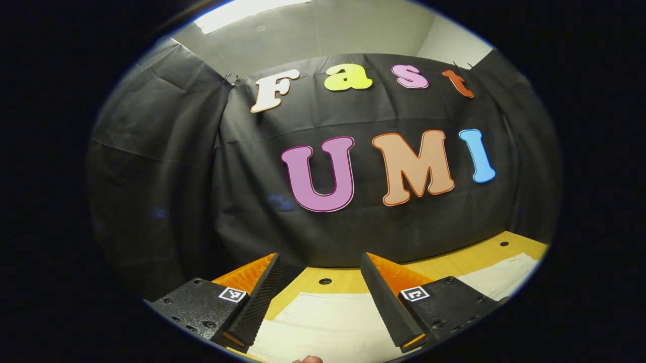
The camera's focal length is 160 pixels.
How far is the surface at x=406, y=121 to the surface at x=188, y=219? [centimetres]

107.2 cm

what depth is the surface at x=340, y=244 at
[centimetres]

63.4 cm

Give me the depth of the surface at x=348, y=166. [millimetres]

595 mm

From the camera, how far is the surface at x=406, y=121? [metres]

0.540 m

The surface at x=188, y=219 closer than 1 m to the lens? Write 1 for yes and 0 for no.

1

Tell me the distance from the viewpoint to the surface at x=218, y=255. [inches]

26.5 in

